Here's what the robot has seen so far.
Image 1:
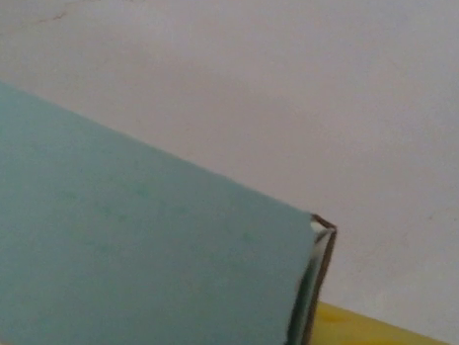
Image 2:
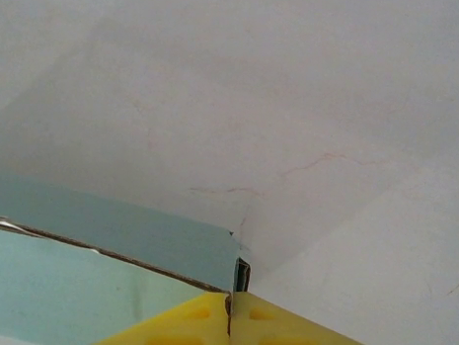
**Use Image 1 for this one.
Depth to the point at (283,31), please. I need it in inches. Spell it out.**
eight inches

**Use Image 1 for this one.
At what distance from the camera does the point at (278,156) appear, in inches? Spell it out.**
eight inches

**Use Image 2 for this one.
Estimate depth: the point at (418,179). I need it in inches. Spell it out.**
nine inches

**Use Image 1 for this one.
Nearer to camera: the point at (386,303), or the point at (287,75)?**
the point at (386,303)

